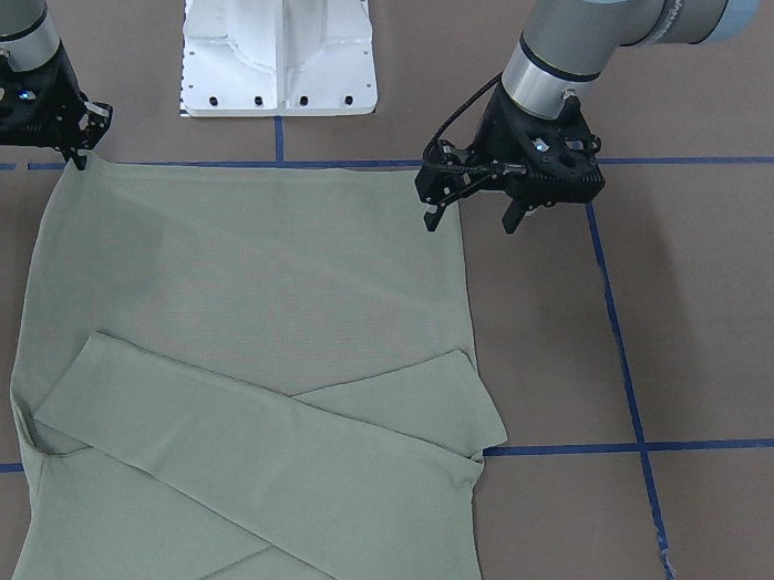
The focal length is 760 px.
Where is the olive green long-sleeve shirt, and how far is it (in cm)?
(255, 435), 83.9 cm
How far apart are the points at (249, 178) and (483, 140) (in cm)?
38.8
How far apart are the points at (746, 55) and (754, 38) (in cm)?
3.5
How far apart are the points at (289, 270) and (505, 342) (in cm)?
27.3
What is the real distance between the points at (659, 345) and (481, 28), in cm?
54.1
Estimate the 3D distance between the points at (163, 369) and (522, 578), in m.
0.45
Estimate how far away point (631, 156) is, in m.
1.03
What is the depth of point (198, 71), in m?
1.05
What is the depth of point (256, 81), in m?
1.04
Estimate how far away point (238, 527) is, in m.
0.79
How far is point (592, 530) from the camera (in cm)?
81.7
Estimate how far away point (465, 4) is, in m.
1.14
